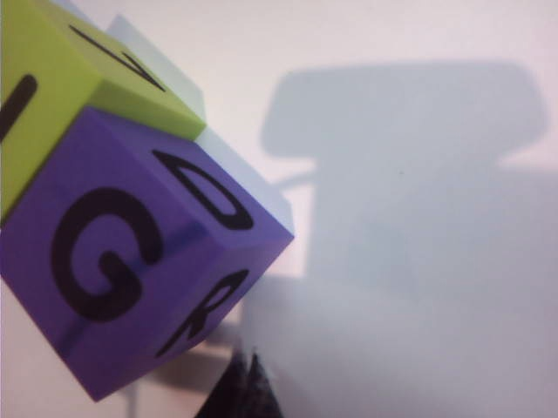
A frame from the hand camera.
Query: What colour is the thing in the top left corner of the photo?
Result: It is yellow-green.
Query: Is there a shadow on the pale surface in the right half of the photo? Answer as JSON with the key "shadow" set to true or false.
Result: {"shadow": true}
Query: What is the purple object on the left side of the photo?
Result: It is a block with black letters on its faces.
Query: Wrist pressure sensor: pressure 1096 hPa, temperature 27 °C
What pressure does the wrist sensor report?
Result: The wrist sensor reports a pressure of 1096 hPa.
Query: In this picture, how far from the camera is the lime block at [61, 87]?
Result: 8.9 centimeters.
